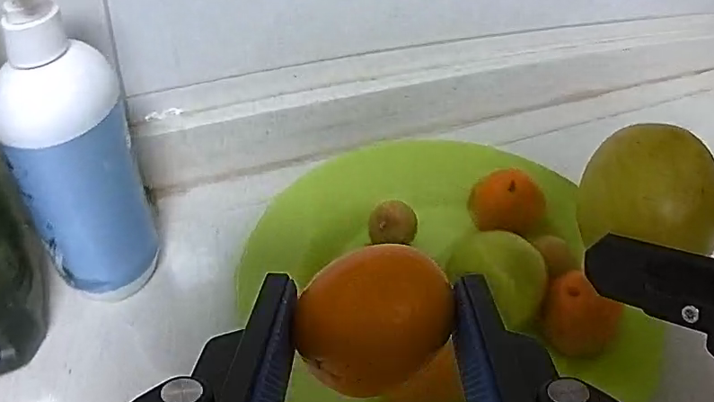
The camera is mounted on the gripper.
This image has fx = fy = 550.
**Planning a pinch grasp: is the orange near <377, 310> narrower than the 6 centimeters finger gap? Return JSON.**
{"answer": true}

**how far away is the lime-green plate from the camera in this shot
(in cm) Return JSON.**
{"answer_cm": 30}

**So how far away from us is the orange near <377, 310> in this picture? (in cm) Return JSON.**
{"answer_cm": 10}

